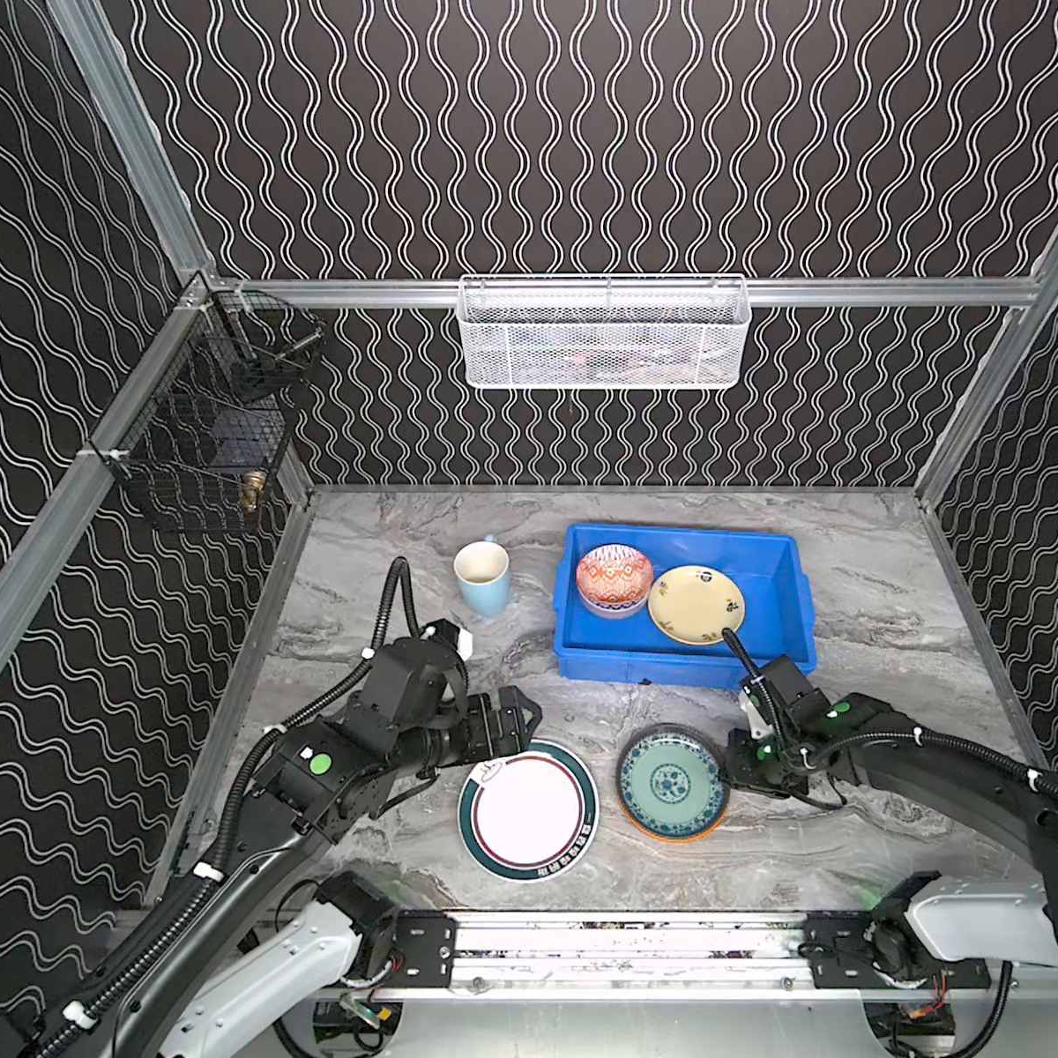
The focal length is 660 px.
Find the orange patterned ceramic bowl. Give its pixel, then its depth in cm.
(610, 576), 104.6 cm
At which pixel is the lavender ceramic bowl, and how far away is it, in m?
(603, 611), 0.978 m
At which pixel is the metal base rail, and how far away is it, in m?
(471, 955), 0.768 m
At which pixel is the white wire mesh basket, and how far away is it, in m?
(622, 318), 0.604 m
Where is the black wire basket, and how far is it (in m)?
(204, 455), 0.956 m
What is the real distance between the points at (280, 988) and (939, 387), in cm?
119.5
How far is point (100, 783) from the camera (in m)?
0.753
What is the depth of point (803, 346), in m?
1.044
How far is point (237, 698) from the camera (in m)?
1.008
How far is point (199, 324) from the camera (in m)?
0.889
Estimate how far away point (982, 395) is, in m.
1.068
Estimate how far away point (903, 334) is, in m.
1.027
